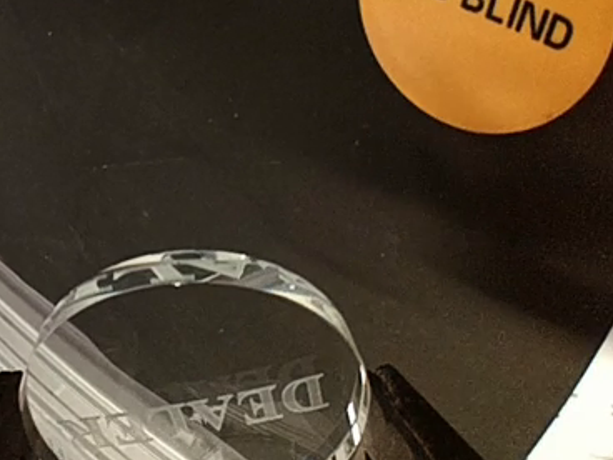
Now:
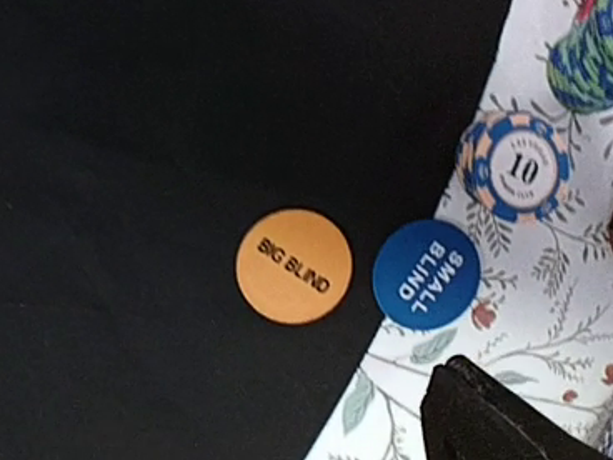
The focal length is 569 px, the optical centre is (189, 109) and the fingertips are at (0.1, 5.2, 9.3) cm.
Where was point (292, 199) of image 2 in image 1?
out of view
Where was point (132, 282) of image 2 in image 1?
[212, 95]
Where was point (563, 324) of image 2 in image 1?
out of view
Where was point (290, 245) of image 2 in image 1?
out of view
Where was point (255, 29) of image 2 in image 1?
out of view
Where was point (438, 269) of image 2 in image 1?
out of view
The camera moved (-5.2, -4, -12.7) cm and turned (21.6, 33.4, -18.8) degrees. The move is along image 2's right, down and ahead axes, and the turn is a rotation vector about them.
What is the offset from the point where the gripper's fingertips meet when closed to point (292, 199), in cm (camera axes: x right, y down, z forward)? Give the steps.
In image 1: out of view, so can't triangulate
Depth by eye ~ 23.6 cm
Right of the camera = (x - centre x) * depth / focal length = (292 - 189) * 23.6 / 569 = 4.3 cm
Down from the camera = (y - centre y) * depth / focal length = (199 - 109) * 23.6 / 569 = 3.7 cm
From the fingertips = (right, down, depth) - fingertips = (4.3, 3.7, 23.6) - (0.1, 5.2, 9.3) = (4.2, -1.5, 14.3) cm
Between the fingers? no
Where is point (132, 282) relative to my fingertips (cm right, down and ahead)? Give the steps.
In image 1: (212, 95)
Lens distortion: small
Without the rotation = (212, 95) rotated by (-21.6, -33.4, 18.8) degrees = (-202, 283)
Parallax in x = -202 - 132 = -334 px
Pixels from centre = -202 - 189 = -391 px
Depth = (focal length * move right - pixels from centre * move ahead) / parallax = (569 * (-5.2) - (-391) * (-12.7)) / (-334) = (-2958.8 - 4965.7) / (-334) = -7924.5 / (-334) = 23.7 cm
Right of the camera ~ -2.5 cm
Down from the camera ~ 7.5 cm
From the fingertips = (right, down, depth) - fingertips = (-2.5, 7.5, 23.7) - (0.1, 5.2, 9.3) = (-2.6, 2.3, 14.4) cm
Between the fingers? no
